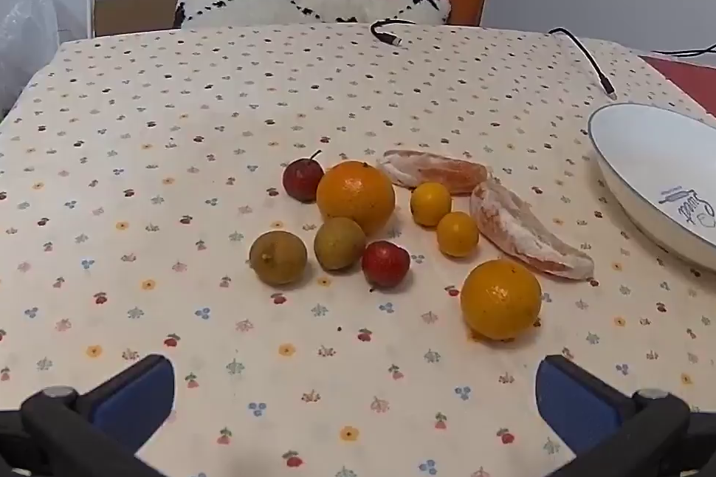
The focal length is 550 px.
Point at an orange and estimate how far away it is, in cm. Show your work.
Location: (353, 191)
Edges: (319, 181), (394, 209)
Size in the image = √((394 − 319)² + (209 − 181)²) = 80 px
Actual size ≈ 4.3 cm
Distance from the camera = focal length × actual size ÷ size in the image = 550 × 4.3 ÷ 80 = 29.6 cm
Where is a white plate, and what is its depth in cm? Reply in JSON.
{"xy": [694, 187], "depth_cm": 38.7}
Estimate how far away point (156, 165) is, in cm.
33.7
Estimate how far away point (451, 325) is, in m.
0.261
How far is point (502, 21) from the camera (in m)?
1.777
